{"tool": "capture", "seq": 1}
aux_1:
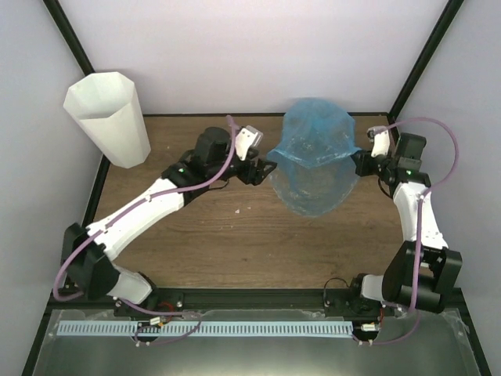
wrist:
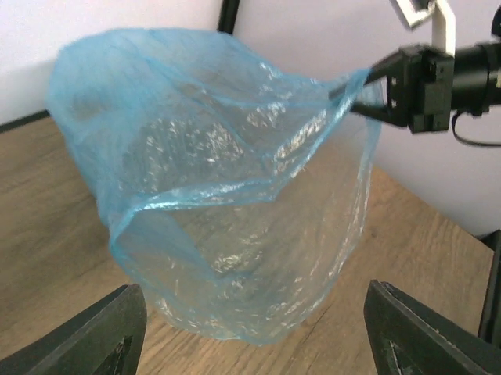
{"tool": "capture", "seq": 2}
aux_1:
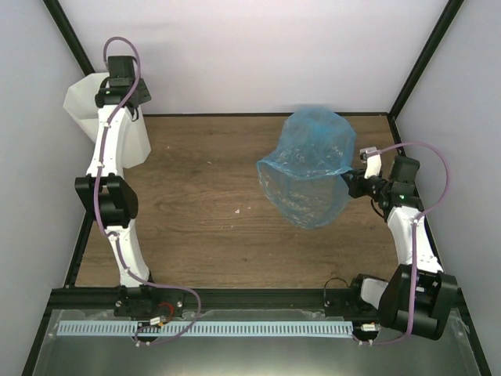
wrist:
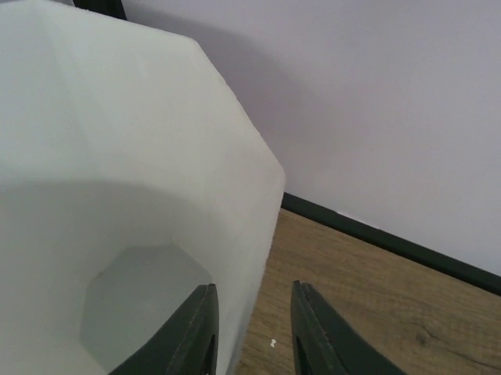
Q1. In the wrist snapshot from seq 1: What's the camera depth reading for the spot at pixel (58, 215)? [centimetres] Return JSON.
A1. {"estimate_cm": 39.0}

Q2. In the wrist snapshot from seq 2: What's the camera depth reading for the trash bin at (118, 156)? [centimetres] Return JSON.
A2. {"estimate_cm": 23.7}

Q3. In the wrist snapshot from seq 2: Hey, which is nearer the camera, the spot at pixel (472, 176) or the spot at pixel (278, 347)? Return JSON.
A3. {"estimate": "spot at pixel (472, 176)"}

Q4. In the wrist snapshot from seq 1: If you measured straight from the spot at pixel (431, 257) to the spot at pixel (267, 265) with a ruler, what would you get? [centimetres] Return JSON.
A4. {"estimate_cm": 29.5}

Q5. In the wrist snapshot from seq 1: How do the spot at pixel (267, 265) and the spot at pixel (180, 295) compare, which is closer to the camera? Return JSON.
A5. {"estimate": "spot at pixel (180, 295)"}

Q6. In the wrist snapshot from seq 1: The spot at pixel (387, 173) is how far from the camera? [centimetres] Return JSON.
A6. {"estimate_cm": 68.0}

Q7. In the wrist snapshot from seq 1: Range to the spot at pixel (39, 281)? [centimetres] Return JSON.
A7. {"estimate_cm": 33.7}

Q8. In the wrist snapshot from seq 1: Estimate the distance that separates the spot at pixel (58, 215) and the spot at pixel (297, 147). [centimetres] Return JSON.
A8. {"estimate_cm": 32.0}

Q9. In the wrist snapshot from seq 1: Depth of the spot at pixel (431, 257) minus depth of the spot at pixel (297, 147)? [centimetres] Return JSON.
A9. {"estimate_cm": 23.5}

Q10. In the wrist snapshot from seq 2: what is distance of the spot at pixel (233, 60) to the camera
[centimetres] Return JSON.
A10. {"estimate_cm": 29.0}

